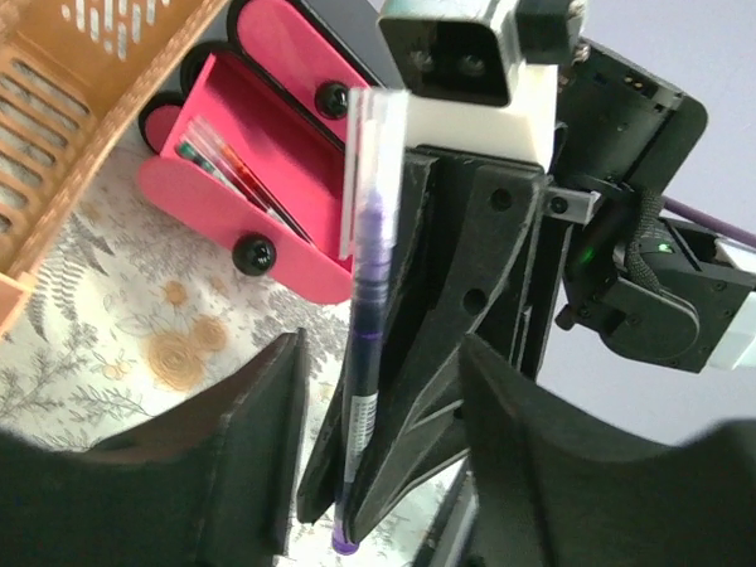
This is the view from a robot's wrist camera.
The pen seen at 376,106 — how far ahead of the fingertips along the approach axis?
1.2 inches
